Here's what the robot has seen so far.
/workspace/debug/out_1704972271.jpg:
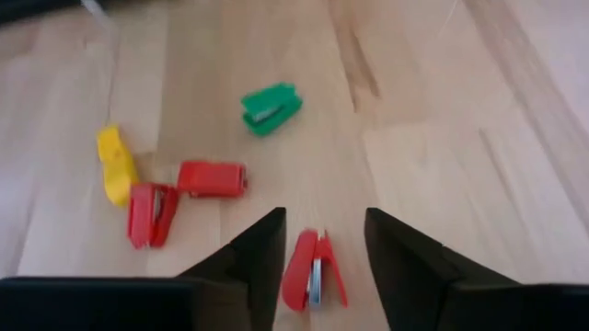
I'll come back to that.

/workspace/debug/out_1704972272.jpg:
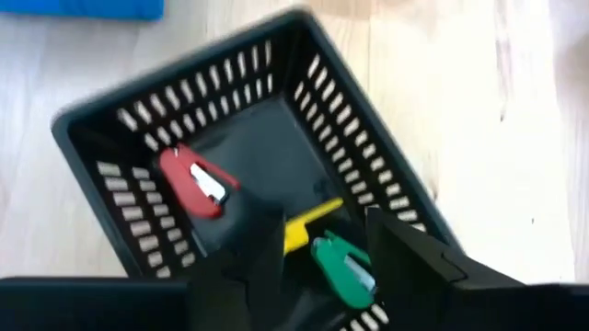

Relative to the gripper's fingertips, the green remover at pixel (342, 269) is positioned 0.6 inches right, 2.0 inches down and 1.4 inches forward.
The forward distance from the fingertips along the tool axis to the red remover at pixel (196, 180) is 1.8 inches.
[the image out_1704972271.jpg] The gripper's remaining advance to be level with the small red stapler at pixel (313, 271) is 1.0 inches.
